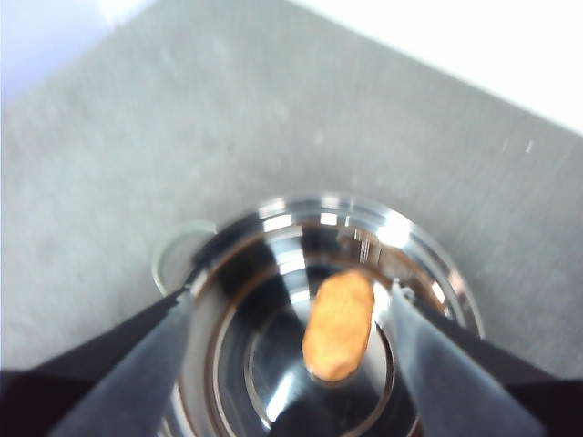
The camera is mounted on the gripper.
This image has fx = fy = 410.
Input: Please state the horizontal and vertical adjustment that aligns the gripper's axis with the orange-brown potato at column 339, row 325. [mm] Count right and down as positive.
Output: (32, 122)
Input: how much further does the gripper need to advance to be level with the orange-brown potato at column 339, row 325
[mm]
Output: 152
